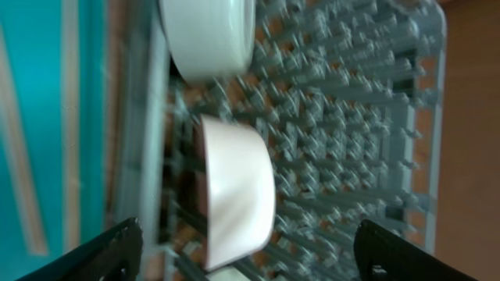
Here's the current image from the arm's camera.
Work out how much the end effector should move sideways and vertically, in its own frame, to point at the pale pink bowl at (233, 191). In the tool frame, pointing the fingers straight at the pale pink bowl at (233, 191) calls for a shift of 0.009 metres left and 0.026 metres down.
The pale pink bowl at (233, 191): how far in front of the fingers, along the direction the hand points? The along-axis distance from the fingertips to the pale pink bowl at (233, 191) works out to 0.062 metres.
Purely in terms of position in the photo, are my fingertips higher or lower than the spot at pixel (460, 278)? In the photo, the fingertips appear higher than the spot at pixel (460, 278).
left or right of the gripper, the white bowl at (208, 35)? The lateral correction needed for the white bowl at (208, 35) is to the left.
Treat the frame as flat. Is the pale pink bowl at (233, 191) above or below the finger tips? In the frame, the pale pink bowl at (233, 191) is above the finger tips.
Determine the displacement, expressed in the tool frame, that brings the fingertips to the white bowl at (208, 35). The hand-frame displacement from the fingertips to the white bowl at (208, 35) is 0.026 metres left, 0.064 metres up and 0.106 metres forward.
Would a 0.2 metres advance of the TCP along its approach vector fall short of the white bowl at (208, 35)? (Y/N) N
